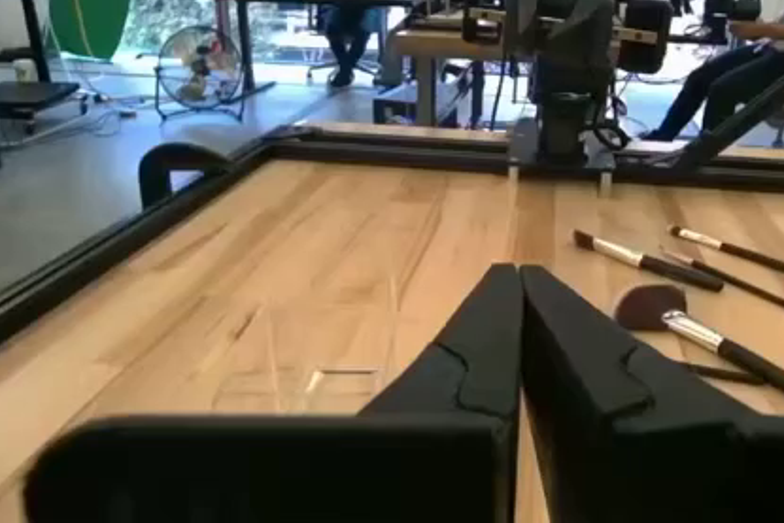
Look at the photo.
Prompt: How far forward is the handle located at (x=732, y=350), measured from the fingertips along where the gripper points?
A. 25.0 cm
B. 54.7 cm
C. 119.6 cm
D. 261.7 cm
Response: A.

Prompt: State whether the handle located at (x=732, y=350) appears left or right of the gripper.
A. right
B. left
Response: A.

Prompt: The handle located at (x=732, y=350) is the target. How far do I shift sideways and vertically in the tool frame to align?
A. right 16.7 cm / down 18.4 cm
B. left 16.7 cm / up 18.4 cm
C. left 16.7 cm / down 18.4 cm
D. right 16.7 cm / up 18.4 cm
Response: A.

